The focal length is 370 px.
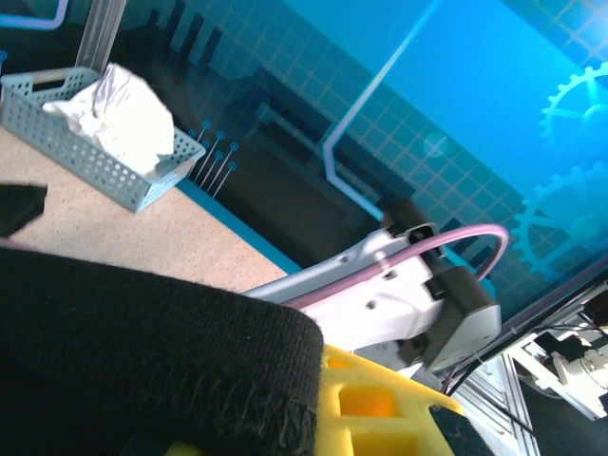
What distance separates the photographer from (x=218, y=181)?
813 mm

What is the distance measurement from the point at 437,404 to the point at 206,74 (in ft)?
2.520

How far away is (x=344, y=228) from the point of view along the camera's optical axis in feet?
2.537

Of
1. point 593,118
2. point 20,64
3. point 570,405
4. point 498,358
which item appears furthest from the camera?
point 570,405

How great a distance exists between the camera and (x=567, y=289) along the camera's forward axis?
0.681m

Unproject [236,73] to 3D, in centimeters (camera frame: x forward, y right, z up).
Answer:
(70.5, -13.0, 29.5)

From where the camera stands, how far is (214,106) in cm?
74.6

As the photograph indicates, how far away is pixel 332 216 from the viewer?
2.526 ft

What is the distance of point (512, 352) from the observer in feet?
3.775

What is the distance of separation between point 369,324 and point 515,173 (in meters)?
0.550

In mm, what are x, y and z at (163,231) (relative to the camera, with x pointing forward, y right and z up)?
(669, -254, -7)

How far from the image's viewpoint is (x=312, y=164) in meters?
0.737

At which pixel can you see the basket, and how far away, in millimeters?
[115,175], 620 millimeters

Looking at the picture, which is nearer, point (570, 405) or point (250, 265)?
point (250, 265)

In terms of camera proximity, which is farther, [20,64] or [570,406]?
[570,406]

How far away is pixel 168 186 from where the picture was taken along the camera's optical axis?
725mm

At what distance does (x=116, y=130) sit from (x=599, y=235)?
2.910ft

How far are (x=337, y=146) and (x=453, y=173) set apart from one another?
21.8cm
